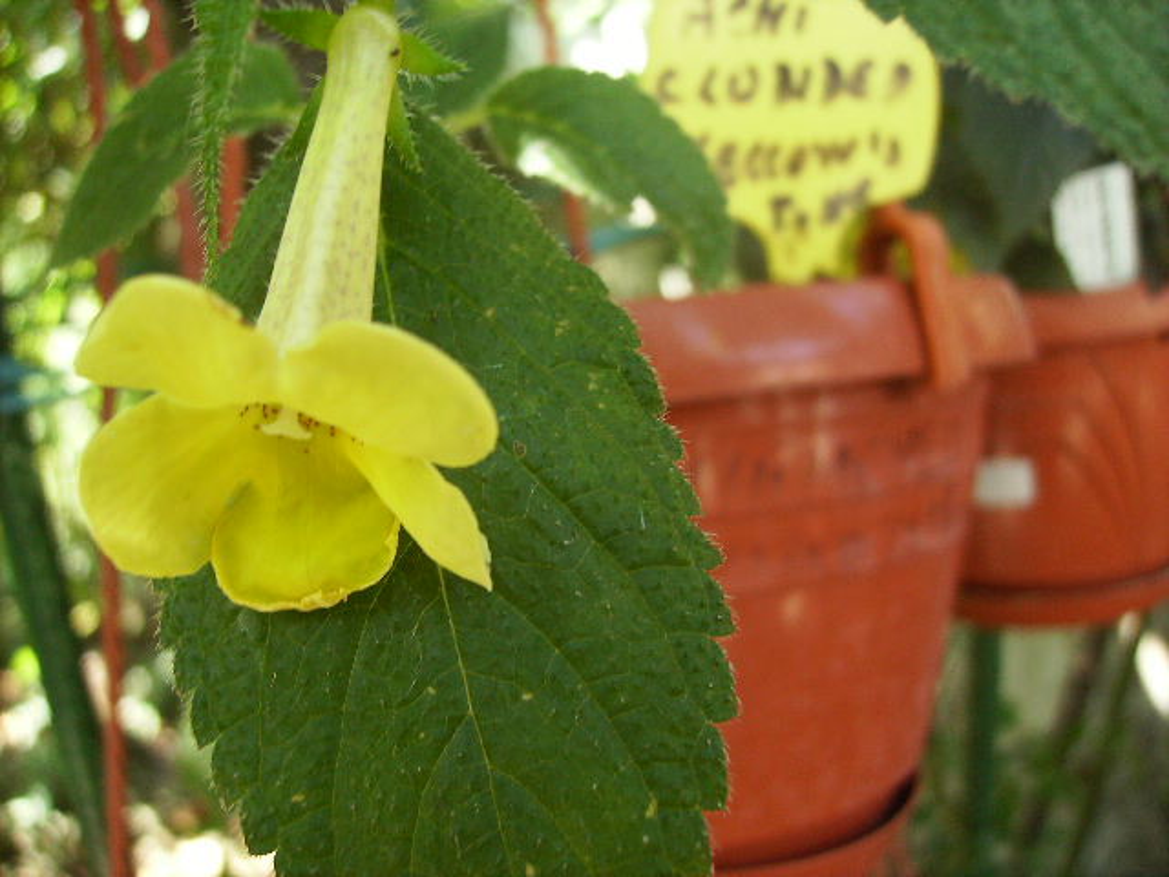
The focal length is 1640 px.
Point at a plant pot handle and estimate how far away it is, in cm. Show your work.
Position in the image: (925, 287)
Edge pixels: (890, 205), (963, 382)
Apparent size = sqrt((963 - 890)**2 + (382 - 205)**2) = 191 px
Physical size ~ 4.5 cm
Distance from the camera = focal length * physical size / apparent size = 1640 * 4.5 / 191 = 38.6 cm
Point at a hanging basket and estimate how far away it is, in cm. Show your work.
Position in the image: (833, 525)
Edge pixels: (806, 870), (877, 212)
Apparent size = sqrt((877 - 806)**2 + (870 - 212)**2) = 662 px
Physical size ~ 15.4 cm
Distance from the camera = focal length * physical size / apparent size = 1640 * 15.4 / 662 = 38.2 cm
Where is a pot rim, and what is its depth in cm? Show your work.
Position in the image: (821, 335)
Edge pixels: (645, 346), (1025, 320)
Apparent size = sqrt((1025 - 645)**2 + (346 - 320)**2) = 381 px
Physical size ~ 8.6 cm
Distance from the camera = focal length * physical size / apparent size = 1640 * 8.6 / 381 = 37.0 cm
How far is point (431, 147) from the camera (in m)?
0.29
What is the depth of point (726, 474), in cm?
36.6
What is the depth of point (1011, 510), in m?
0.48
